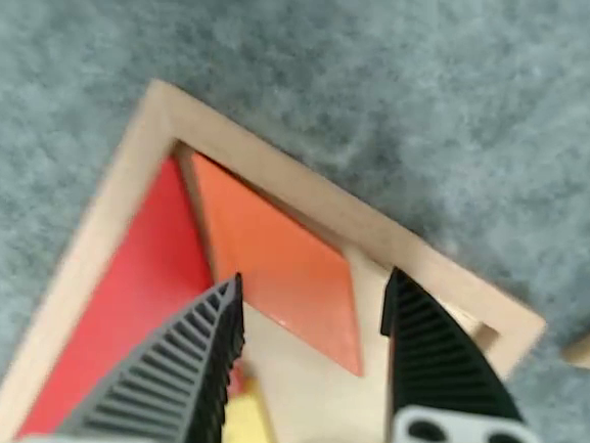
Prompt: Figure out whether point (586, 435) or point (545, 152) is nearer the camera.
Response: That would be point (545, 152).

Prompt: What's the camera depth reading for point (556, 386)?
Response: It's 13.7 cm away.

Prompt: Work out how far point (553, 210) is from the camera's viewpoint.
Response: Maybe 11.7 cm.

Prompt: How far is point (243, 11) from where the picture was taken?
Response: I'd estimate 10.0 cm.

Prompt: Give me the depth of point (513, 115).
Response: I'd estimate 10.8 cm.

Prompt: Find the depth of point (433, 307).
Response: The depth is 10.4 cm.

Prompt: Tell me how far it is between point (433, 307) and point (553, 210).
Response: Roughly 4.2 cm in a straight line.

